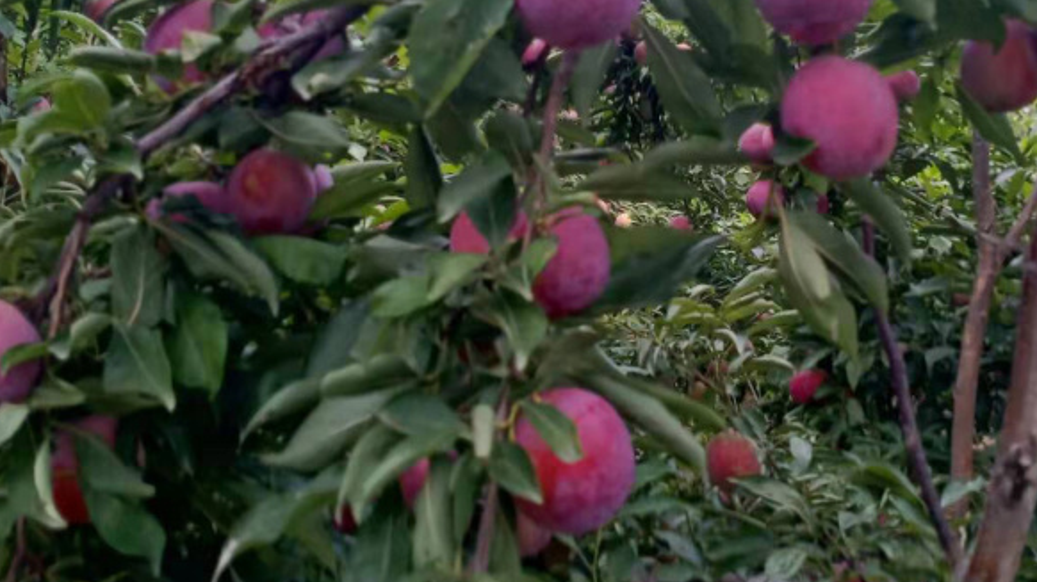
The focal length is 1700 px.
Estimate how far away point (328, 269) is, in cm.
61.0
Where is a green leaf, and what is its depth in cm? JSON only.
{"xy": [460, 18], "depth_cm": 57.4}
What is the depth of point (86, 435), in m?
0.584
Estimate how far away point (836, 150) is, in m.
0.634
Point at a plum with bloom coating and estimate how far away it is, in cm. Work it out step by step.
Pixel: (585, 476)
Endpoints: (574, 534), (585, 390)
Size in pixels = √((585 - 574)² + (534 - 390)²) = 144 px
True size ≈ 4.8 cm
Distance from the camera = focal length × true size / size in pixels = 1700 × 4.8 / 144 = 56.7 cm
